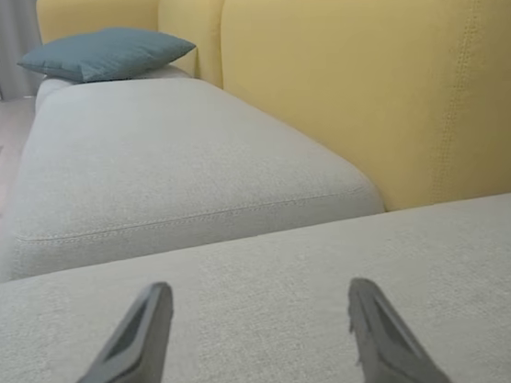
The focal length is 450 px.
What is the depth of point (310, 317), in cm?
31.5
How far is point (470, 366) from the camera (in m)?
0.27
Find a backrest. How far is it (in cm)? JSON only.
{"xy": [418, 44], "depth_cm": 62.0}
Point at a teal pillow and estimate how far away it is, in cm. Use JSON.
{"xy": [112, 53], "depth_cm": 151.6}
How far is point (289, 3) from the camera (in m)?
0.98
